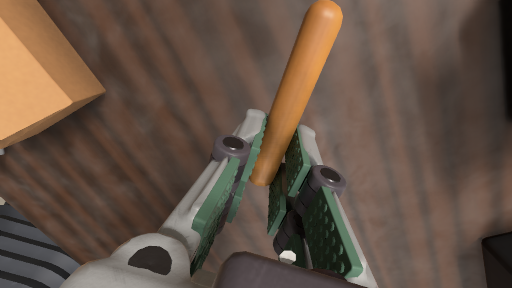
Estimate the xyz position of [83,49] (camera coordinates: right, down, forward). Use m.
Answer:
(-0.189, -0.104, 0.246)

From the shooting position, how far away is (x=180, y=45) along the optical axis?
0.24 metres

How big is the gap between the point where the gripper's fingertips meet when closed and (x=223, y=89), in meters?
0.15

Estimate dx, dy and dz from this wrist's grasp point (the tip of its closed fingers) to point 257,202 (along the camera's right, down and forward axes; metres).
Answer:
(-0.005, 0.070, 0.185)

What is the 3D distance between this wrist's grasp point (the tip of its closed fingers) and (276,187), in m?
0.01

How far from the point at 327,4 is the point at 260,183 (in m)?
0.10

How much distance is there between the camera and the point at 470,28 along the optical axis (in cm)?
20.8

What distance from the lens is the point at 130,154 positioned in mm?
302

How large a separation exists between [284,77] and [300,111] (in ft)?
0.07

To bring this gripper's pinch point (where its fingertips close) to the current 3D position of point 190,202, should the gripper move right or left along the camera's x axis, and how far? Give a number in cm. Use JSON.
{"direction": "left", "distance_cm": 2.6}

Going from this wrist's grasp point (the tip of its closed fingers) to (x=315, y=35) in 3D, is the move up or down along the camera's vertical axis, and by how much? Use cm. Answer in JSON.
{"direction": "up", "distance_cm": 6.3}

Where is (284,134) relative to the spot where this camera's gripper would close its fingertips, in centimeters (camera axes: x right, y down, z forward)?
(0.9, -1.8, -0.9)

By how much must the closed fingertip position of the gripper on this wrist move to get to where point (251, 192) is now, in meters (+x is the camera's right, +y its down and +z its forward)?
(-0.013, 0.055, 0.178)

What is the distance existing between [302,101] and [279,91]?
13 millimetres

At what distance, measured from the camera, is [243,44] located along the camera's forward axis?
0.756 feet

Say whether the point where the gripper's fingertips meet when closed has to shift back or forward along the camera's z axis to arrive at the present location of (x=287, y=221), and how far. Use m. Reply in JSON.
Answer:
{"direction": "back", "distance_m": 0.027}

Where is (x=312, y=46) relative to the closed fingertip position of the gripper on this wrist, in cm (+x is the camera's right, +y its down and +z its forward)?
(2.0, -5.9, -3.0)

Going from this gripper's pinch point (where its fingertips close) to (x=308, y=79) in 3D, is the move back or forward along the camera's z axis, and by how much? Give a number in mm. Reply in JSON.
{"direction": "back", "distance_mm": 23}

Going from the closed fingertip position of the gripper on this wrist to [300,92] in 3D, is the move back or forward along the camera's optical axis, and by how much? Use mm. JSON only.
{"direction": "back", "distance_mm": 20}

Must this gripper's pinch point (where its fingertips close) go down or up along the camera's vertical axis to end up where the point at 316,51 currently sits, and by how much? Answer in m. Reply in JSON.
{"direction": "up", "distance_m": 0.057}
